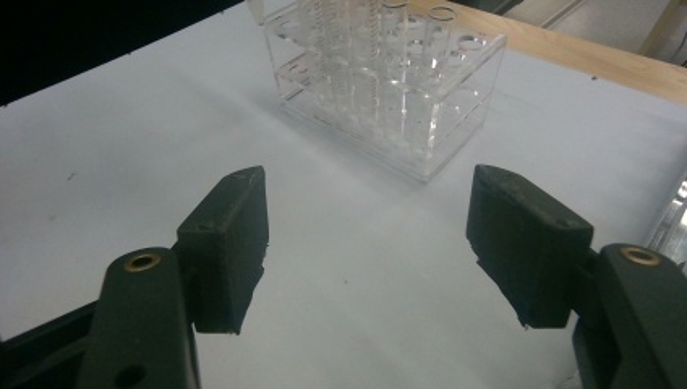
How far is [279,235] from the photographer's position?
0.227 metres

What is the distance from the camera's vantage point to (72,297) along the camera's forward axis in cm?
20.8

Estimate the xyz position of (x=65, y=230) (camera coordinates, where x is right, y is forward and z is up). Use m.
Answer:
(-0.190, 0.239, -0.025)

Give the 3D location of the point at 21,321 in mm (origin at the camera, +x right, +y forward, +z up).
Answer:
(-183, 200, -73)

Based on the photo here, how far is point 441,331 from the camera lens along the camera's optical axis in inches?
7.19

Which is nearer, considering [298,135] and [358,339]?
[358,339]

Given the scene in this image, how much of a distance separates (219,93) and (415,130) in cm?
20.4

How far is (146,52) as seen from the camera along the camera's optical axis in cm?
39.0

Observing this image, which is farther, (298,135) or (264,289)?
(298,135)

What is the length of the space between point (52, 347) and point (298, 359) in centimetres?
13.4

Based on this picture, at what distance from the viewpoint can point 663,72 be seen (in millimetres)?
340

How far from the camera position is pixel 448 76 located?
20.2cm

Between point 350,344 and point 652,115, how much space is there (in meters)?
0.289

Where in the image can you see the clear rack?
(389, 89)

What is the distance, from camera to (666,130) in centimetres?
26.1

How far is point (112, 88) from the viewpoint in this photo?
1.144 feet

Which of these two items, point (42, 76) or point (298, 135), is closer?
point (298, 135)

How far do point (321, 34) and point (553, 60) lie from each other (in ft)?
0.875
